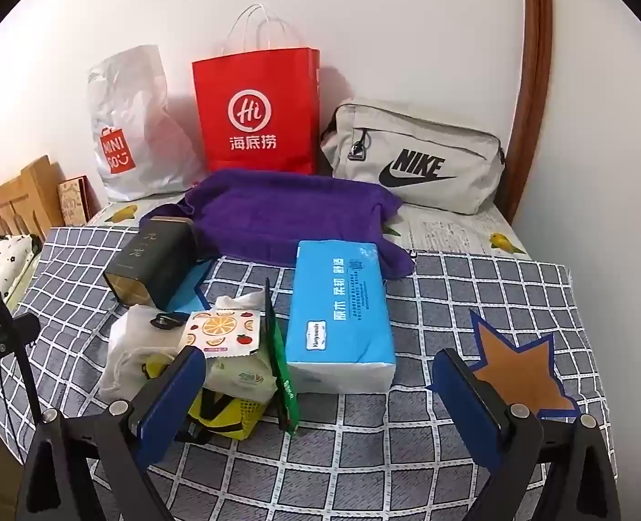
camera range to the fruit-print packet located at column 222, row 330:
21 centimetres
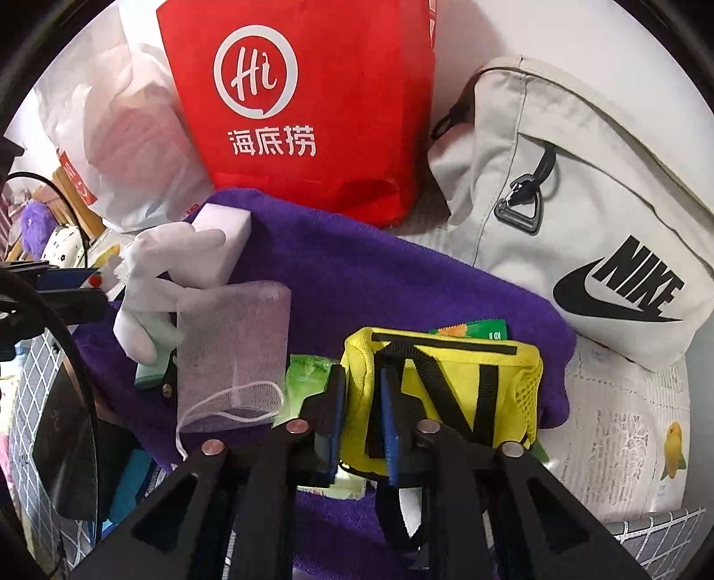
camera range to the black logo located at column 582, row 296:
15 centimetres
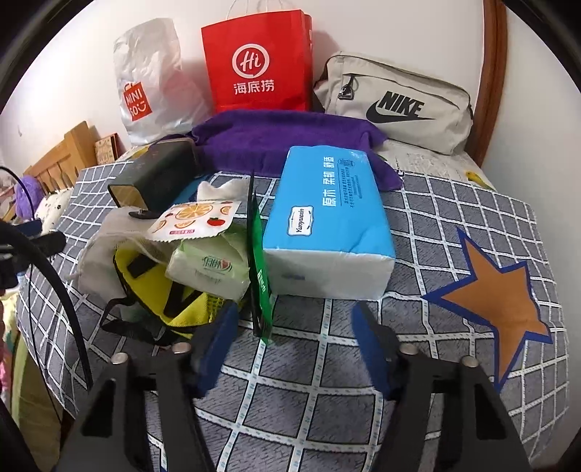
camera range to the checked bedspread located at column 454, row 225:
22 centimetres
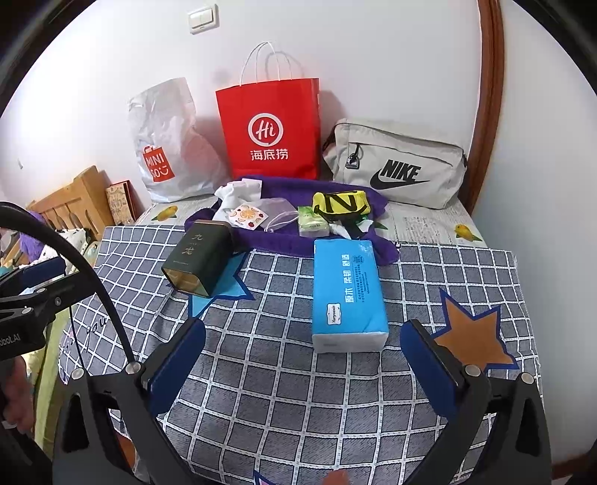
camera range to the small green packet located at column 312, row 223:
41 centimetres
